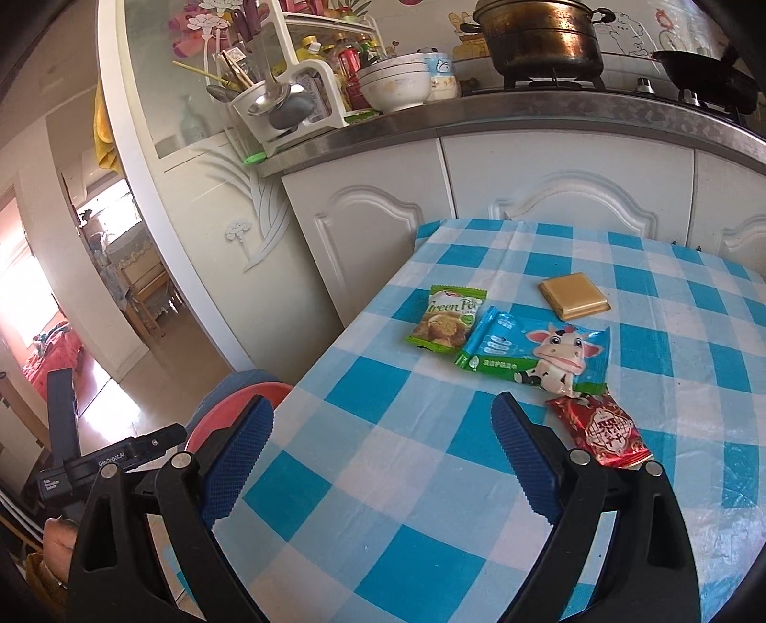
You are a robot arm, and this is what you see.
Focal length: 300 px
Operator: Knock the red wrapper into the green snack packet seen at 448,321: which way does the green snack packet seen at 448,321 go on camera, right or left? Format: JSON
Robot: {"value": "left"}
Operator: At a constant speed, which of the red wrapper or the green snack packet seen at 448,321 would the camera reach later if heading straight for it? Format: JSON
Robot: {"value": "the green snack packet"}
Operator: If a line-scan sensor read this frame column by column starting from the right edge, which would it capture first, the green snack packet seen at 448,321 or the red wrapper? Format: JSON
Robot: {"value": "the red wrapper"}
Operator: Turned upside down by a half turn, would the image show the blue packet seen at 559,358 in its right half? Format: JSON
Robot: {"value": "no"}
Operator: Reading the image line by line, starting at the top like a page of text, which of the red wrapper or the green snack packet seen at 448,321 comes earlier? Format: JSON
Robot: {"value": "the green snack packet"}
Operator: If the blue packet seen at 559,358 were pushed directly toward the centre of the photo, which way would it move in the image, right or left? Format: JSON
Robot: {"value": "left"}
